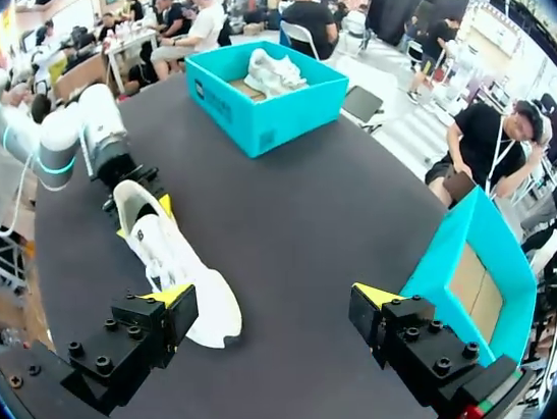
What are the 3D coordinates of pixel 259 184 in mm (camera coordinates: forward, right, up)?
(430, -39, 51)

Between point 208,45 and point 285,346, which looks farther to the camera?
point 208,45

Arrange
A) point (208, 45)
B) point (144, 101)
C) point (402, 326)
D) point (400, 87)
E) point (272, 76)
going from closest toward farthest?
1. point (402, 326)
2. point (272, 76)
3. point (144, 101)
4. point (208, 45)
5. point (400, 87)

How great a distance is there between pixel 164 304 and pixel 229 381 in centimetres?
28.2

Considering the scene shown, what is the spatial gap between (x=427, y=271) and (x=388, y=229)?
12.7 cm

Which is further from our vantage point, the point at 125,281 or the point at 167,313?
the point at 125,281

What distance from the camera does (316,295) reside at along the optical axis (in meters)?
0.329

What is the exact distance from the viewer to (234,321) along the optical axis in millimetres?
254

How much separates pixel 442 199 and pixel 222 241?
917 millimetres

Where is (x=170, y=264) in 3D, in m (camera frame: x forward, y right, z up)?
(0.253, -0.143, -0.073)

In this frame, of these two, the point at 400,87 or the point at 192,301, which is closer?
the point at 192,301

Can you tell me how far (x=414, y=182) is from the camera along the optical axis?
0.479 metres

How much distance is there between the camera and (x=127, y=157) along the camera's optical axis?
28.6 cm

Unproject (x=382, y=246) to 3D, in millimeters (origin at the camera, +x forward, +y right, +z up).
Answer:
(382, 204, -72)

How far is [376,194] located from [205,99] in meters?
0.492

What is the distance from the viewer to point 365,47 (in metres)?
3.214

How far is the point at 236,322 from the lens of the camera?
0.257 m

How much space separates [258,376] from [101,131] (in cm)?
51.4

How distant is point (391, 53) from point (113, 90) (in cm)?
598.4

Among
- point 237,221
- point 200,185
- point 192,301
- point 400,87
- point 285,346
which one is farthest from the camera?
point 400,87

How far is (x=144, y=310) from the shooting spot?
0.064 metres

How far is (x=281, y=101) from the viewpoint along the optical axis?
377 millimetres

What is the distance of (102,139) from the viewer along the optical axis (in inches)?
11.35
